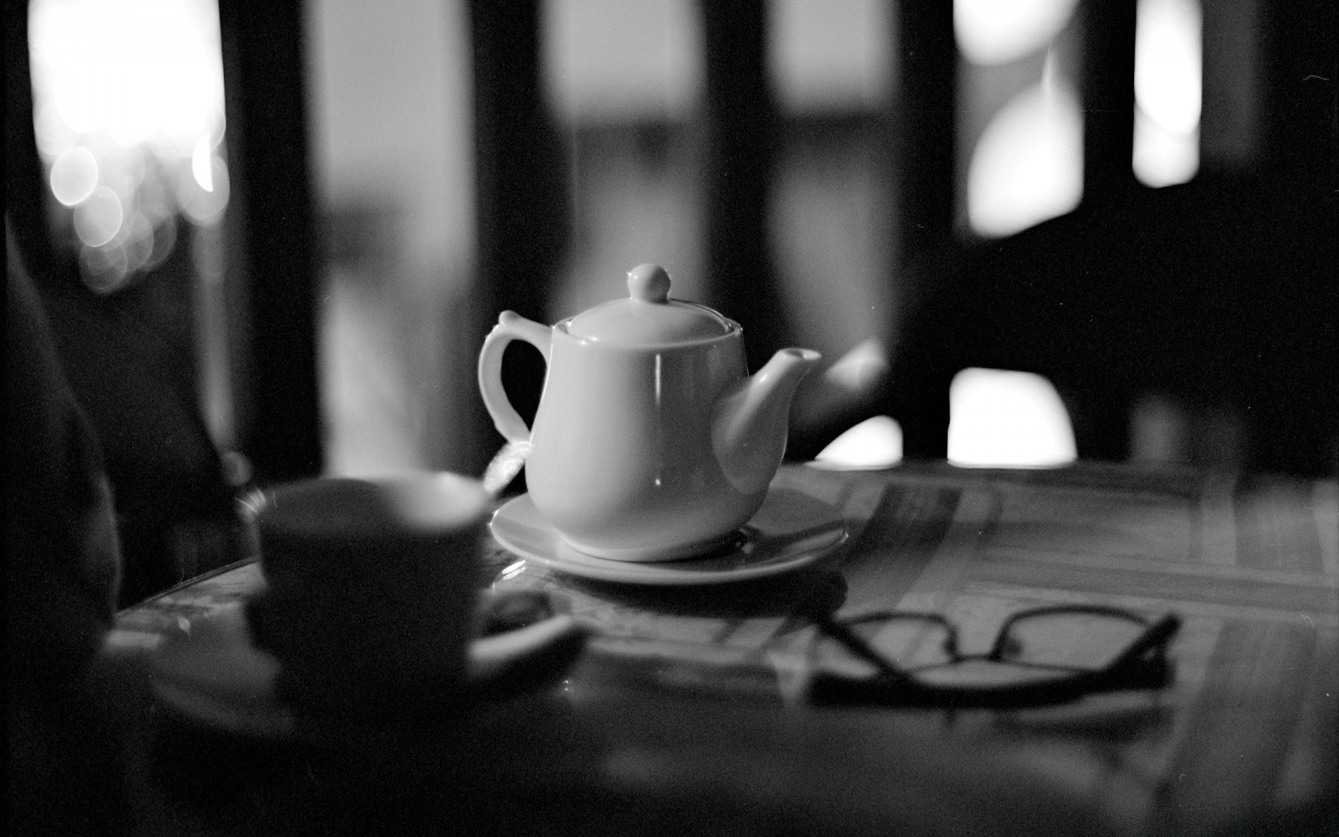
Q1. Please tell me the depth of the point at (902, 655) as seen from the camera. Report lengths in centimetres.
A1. 63.4

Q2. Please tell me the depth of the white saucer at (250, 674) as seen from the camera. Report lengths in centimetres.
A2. 62.6

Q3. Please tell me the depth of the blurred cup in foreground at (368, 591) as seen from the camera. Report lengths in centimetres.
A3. 66.5

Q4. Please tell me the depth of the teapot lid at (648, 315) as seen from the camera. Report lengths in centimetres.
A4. 67.7

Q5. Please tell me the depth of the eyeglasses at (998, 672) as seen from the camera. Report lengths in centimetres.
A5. 61.8

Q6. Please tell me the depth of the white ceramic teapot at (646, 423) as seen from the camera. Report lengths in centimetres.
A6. 66.4

